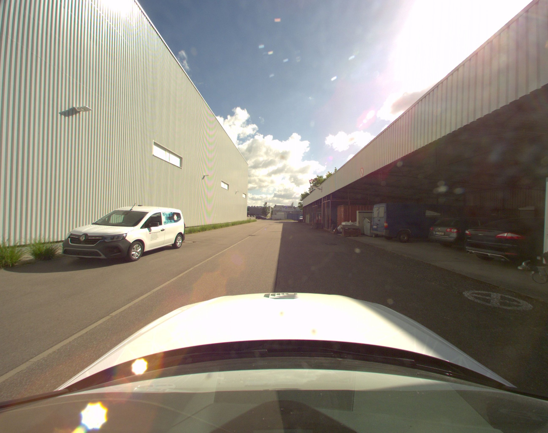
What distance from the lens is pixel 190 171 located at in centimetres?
2073

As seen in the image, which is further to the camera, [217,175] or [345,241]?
[217,175]

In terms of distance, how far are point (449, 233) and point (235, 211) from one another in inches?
1368

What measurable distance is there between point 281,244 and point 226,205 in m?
24.9

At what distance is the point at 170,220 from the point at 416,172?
17838 millimetres

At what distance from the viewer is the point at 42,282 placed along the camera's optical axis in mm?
4462

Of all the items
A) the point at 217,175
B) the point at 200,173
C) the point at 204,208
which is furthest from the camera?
the point at 217,175

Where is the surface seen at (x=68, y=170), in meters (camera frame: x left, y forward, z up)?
(9.27, 9.07, 1.94)

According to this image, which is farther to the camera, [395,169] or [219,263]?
[395,169]

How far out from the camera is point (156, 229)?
764 cm

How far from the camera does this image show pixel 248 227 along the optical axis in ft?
86.6

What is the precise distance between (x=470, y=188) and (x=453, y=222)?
52.0 feet

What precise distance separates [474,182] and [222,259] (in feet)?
71.1

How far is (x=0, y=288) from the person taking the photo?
4065mm

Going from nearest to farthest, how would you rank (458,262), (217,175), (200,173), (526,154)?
(458,262), (526,154), (200,173), (217,175)

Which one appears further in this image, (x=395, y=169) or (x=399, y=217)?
(x=395, y=169)

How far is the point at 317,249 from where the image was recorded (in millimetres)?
9320

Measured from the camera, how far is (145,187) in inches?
556

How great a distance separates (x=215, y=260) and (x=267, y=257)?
182cm

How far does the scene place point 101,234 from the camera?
5.89m

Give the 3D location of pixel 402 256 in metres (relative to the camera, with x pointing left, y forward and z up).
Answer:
(-4.67, 7.69, -1.51)

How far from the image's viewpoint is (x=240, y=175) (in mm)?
44001

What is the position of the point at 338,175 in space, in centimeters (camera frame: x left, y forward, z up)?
(-535, 1805, 347)
